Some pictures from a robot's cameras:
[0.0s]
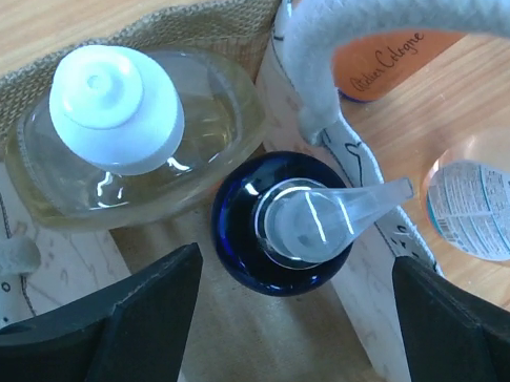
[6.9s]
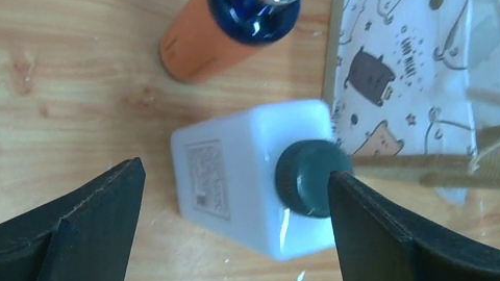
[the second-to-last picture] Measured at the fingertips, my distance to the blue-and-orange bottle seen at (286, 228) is 3.7 cm.
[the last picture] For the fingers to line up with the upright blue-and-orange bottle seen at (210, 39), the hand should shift 1.7 cm to the left.
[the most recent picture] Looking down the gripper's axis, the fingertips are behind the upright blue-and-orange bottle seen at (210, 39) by 11.2 cm.
